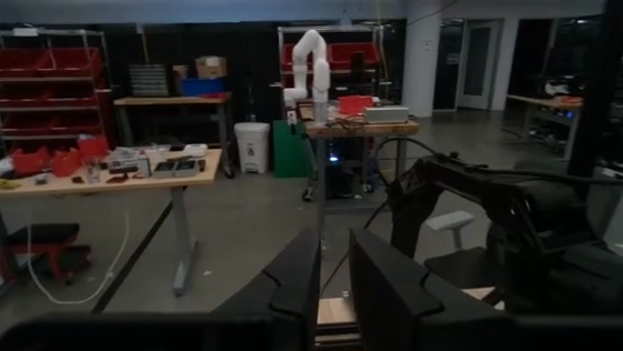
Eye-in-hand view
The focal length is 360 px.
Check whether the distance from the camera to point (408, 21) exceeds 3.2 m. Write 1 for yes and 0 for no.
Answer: 1
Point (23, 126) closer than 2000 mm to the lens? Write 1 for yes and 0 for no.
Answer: 0
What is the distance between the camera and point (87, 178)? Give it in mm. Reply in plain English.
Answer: Measured from the camera, point (87, 178) is 2219 mm away.
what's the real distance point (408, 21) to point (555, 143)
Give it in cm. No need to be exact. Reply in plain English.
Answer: The 3D distance between point (408, 21) and point (555, 143) comes to 303 cm.
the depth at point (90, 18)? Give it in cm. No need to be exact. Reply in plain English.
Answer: The range from the camera to point (90, 18) is 506 cm.
